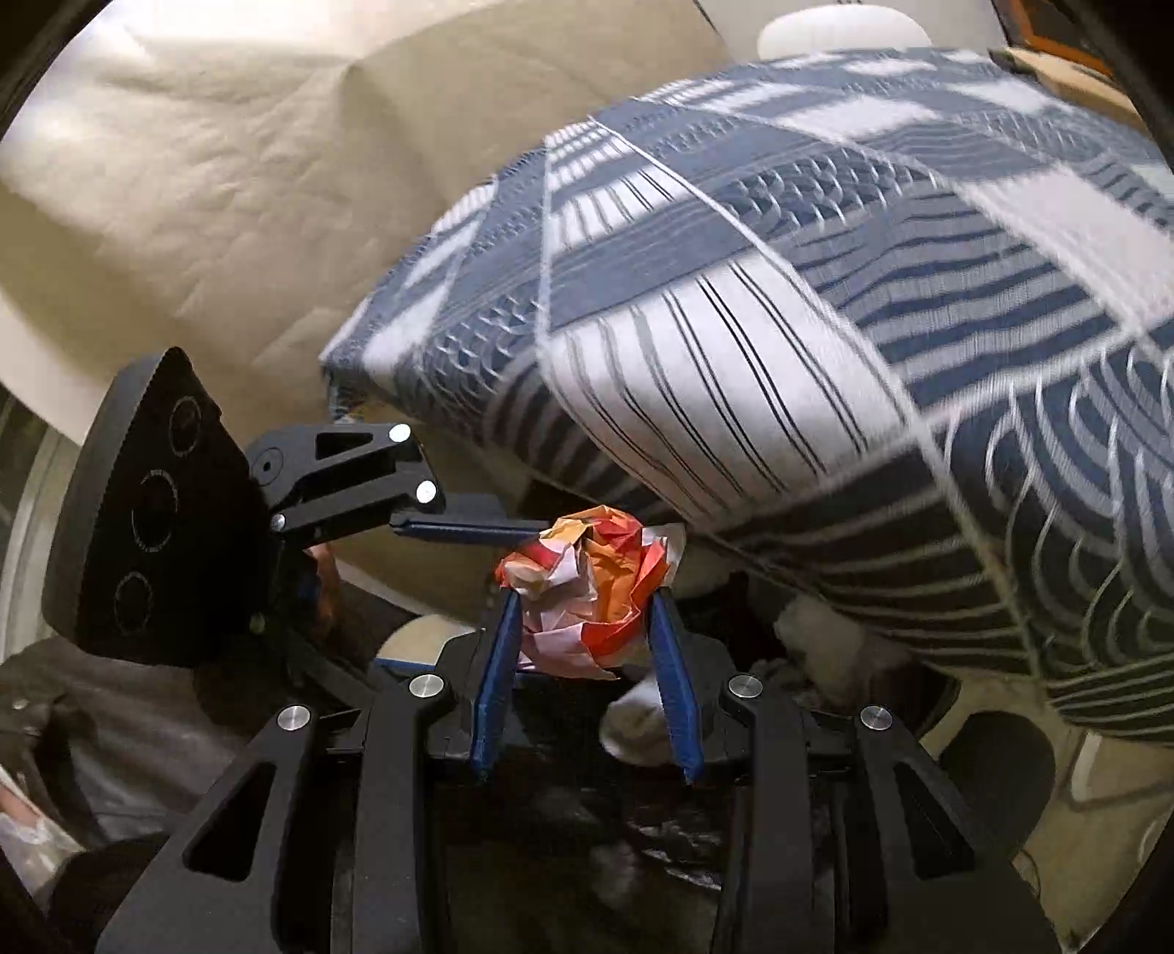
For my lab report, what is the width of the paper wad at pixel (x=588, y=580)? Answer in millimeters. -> Something like 42 millimeters.
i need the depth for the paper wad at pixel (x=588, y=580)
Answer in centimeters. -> Close to 11.8 centimeters.
